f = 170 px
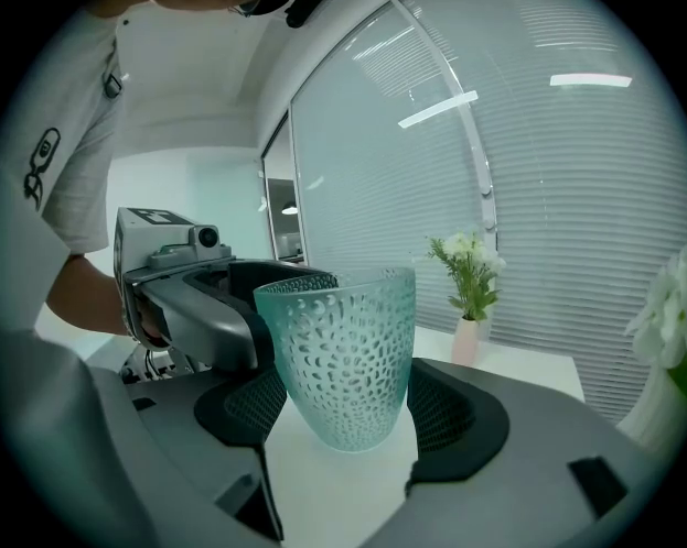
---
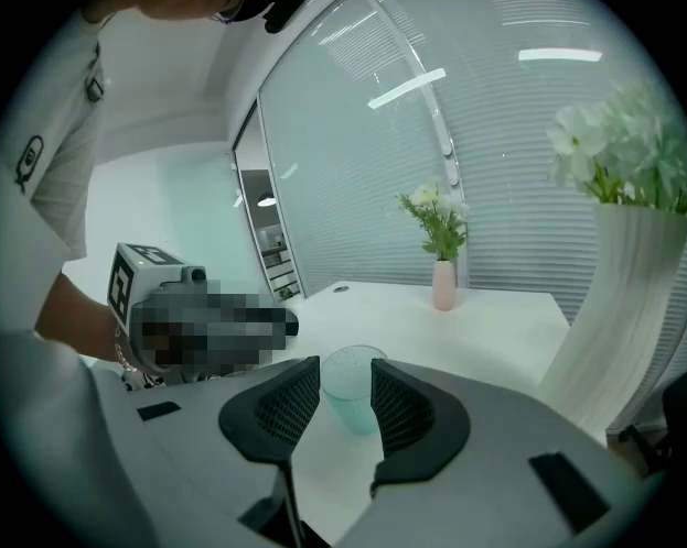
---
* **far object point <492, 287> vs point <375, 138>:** Point <375, 138>
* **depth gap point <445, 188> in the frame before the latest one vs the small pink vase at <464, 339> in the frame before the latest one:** 16.6 centimeters
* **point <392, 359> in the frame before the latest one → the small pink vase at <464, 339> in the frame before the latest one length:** 33.3 centimeters
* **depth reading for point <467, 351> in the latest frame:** 23.8 centimeters
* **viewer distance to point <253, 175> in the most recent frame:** 179.0 centimeters
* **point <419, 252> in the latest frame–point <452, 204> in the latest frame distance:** 31.2 centimeters
